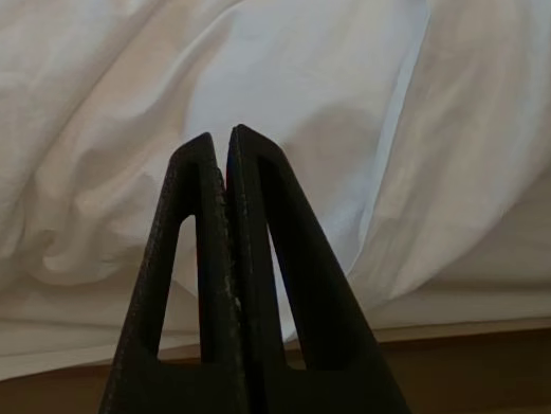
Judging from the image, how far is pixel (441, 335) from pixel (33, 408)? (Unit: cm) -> 42.7
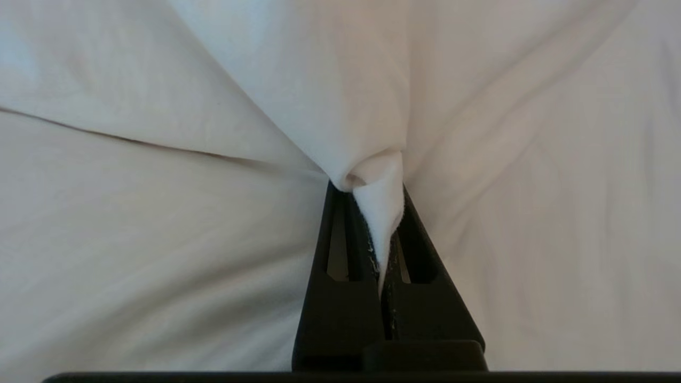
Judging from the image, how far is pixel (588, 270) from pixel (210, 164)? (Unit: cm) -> 20.3
